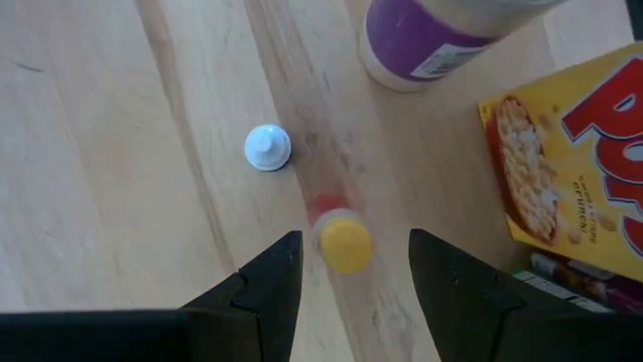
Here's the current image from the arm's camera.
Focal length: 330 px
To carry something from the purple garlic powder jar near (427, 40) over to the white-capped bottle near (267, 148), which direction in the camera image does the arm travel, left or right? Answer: left
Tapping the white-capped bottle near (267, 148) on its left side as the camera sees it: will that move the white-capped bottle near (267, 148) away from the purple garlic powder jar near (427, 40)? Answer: no
